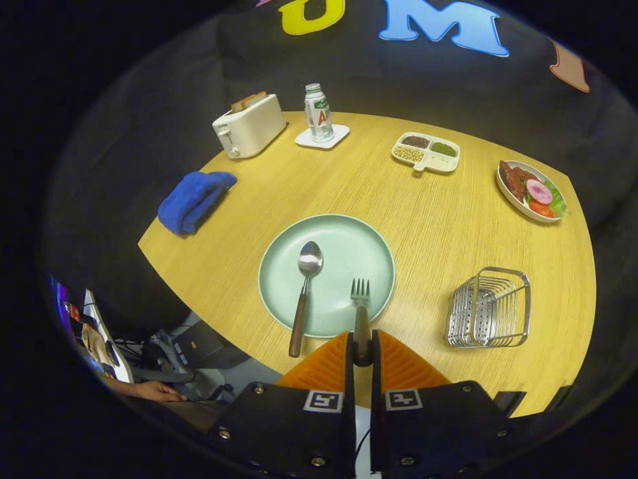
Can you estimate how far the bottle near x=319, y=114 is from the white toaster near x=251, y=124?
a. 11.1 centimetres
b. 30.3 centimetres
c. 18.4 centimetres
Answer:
c
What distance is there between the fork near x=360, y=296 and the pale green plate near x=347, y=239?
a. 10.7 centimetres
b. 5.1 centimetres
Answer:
a
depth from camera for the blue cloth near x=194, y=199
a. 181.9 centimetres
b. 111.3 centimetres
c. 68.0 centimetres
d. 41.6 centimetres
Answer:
d
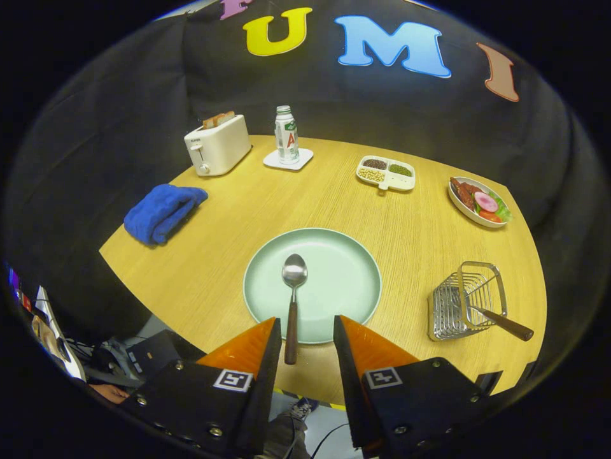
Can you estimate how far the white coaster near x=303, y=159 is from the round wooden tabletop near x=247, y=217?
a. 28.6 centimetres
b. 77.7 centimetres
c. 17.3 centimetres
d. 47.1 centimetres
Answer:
a
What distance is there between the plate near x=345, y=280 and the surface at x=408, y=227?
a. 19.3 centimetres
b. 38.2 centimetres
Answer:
a
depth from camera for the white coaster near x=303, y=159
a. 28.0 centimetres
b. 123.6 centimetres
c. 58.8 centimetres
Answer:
c
